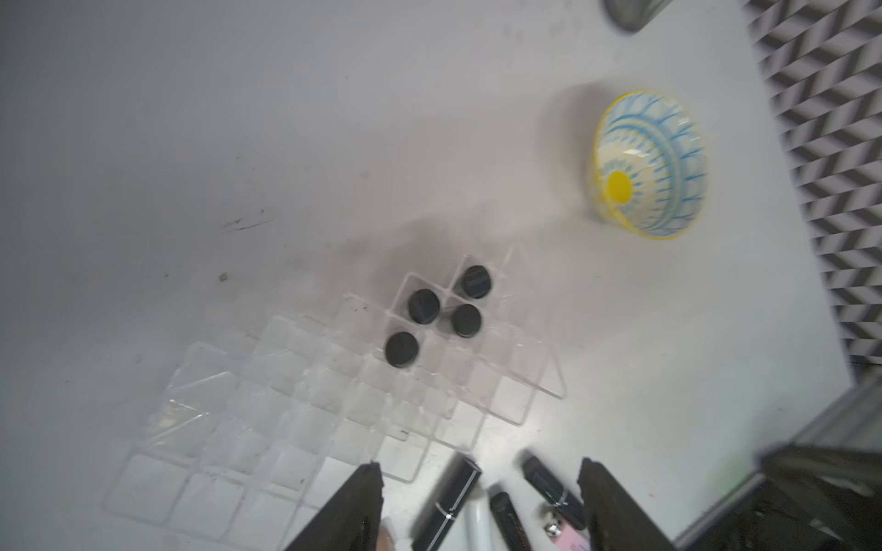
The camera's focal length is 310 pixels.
- hand-frame displacement to the blue-and-yellow patterned bowl at pixel (668, 143): Right: 193 mm, up: 78 mm, forward: 268 mm.
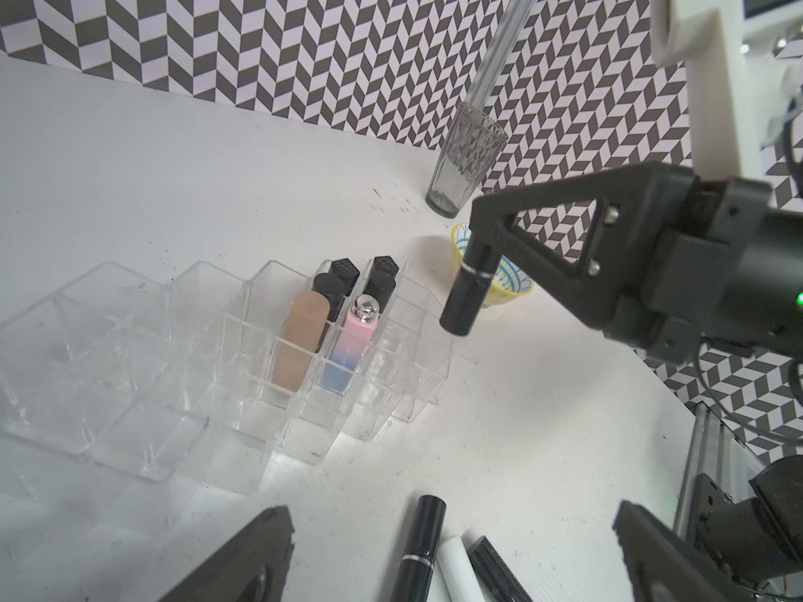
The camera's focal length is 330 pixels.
- hand-frame displacement to the white tube at pixel (461, 569): Right: 13 mm, down: 138 mm, forward: 63 mm.
